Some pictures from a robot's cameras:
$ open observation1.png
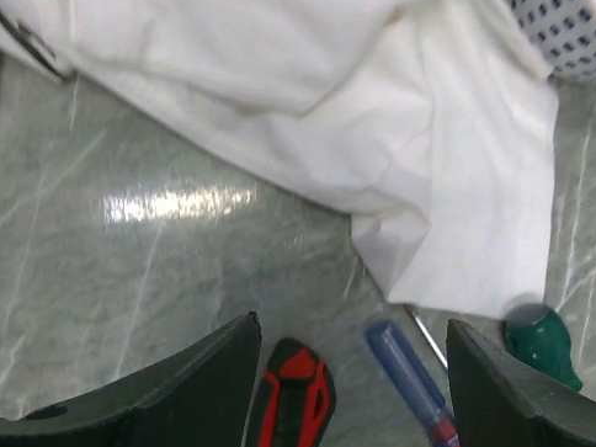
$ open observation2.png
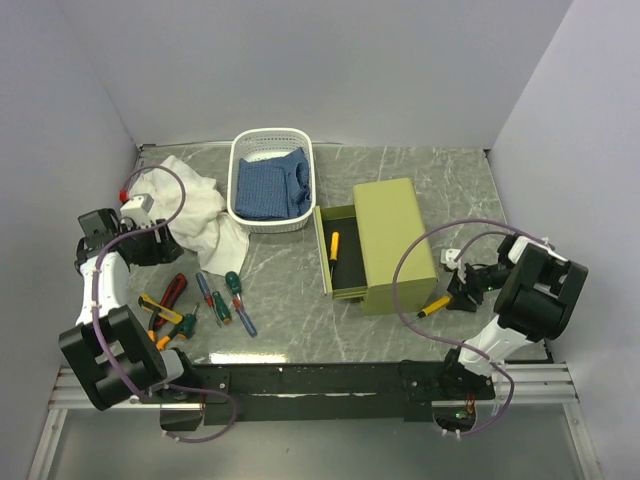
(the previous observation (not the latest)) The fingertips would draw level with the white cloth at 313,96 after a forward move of 12.8 centimetres.
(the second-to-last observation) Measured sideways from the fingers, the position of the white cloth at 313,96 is 2.3 centimetres to the left.
